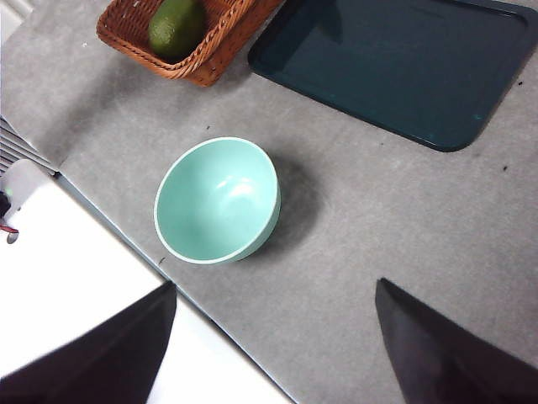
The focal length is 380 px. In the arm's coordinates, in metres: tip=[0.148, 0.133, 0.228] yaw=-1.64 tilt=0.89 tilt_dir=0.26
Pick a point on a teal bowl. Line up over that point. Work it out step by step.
Teal bowl: at (218, 199)
Going straight down, the gripper lands at: (370, 348)
Offset right in the picture ≈ -0.137 m
Offset up in the picture ≈ 0.144 m
Picture right, in the arm's axes = (cos(yaw), sin(yaw)) = (cos(-1.64), sin(-1.64)) = (-0.069, -0.998)
Picture up, in the arm's axes = (-sin(yaw), cos(yaw)) = (0.998, -0.069)
Move = offset right * picture right + offset up * picture up = -0.137 * (-0.069, -0.998) + 0.144 * (0.998, -0.069) = (0.153, 0.127) m
New position = tip + move = (0.148, 0.133) + (0.153, 0.127) = (0.301, 0.260) m
Distance to move = sqrt(0.153^2 + 0.127^2) = 0.199 m
Already lined up (within 0.02 m)? 0.199 >= 0.02, so no
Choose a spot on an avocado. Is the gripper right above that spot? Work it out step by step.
Avocado: at (176, 26)
Going straight down, the gripper lands at: (370, 348)
Offset right in the picture ≈ -0.175 m
Offset up in the picture ≈ 0.342 m
Picture right, in the arm's axes = (cos(yaw), sin(yaw)) = (cos(-1.64), sin(-1.64)) = (-0.069, -0.998)
Picture up, in the arm's axes = (-sin(yaw), cos(yaw)) = (0.998, -0.069)
Move = offset right * picture right + offset up * picture up = -0.175 * (-0.069, -0.998) + 0.342 * (0.998, -0.069) = (0.353, 0.151) m
New position = tip + move = (0.148, 0.133) + (0.353, 0.151) = (0.501, 0.284) m
Distance to move = sqrt(0.353^2 + 0.151^2) = 0.384 m
Lined up (within 0.02 m)? 0.384 >= 0.02, so no
